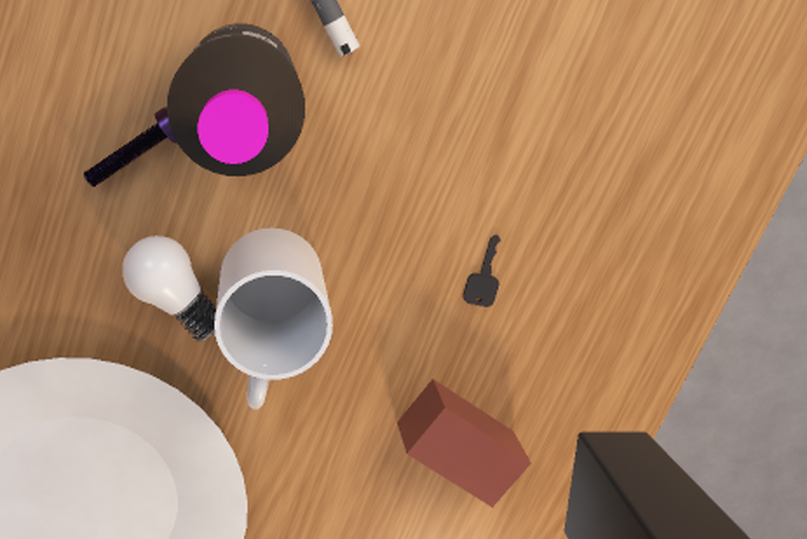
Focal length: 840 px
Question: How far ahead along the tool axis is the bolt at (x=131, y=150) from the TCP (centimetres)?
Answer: 42.1 centimetres along the approach axis.

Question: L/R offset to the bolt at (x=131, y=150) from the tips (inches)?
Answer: Estimate: 3.0 inches to the left.

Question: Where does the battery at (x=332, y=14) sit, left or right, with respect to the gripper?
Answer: For the battery at (x=332, y=14), it's right.

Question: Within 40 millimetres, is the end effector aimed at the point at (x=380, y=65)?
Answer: no

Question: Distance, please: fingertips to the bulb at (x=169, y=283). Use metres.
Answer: My estimate: 0.417 metres.

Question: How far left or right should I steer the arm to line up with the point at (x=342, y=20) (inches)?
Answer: My estimate is 2.2 inches to the right.

